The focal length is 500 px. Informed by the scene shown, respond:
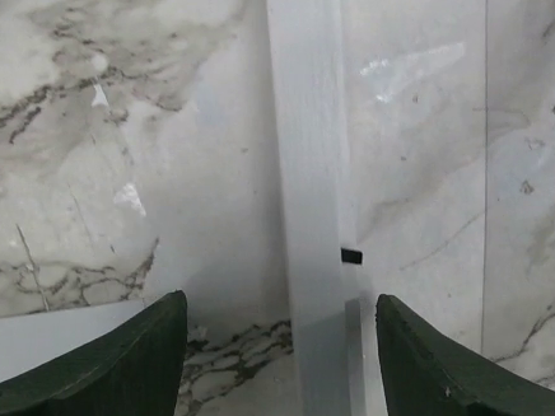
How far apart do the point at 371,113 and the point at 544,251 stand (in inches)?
2.85

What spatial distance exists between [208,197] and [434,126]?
0.235 ft

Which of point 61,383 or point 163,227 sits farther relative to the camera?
point 163,227

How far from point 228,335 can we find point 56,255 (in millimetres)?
56

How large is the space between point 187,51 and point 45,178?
2.16 inches

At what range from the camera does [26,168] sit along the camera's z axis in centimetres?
14.7

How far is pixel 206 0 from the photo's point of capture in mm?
145

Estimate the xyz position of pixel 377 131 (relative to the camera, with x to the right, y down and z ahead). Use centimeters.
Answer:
(3.0, -2.3, 15.0)

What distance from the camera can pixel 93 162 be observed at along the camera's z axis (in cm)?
14.8

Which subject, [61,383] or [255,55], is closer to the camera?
[61,383]

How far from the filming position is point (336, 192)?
152mm

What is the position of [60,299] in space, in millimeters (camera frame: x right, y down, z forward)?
(-65, 28, 151)

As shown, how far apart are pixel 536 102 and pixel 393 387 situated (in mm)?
99

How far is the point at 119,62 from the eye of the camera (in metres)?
0.145

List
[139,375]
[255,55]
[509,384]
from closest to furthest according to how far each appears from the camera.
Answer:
[509,384], [139,375], [255,55]

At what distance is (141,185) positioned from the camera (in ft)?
0.488

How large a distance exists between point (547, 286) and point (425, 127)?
2.65 inches

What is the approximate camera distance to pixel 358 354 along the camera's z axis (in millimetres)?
157

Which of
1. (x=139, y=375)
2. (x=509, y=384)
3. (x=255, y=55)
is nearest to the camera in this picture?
(x=509, y=384)

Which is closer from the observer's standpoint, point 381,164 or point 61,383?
point 61,383

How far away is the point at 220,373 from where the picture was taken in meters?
0.156

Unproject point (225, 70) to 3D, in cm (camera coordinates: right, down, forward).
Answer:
(-1.5, -3.9, 14.7)

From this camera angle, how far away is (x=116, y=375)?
92 mm
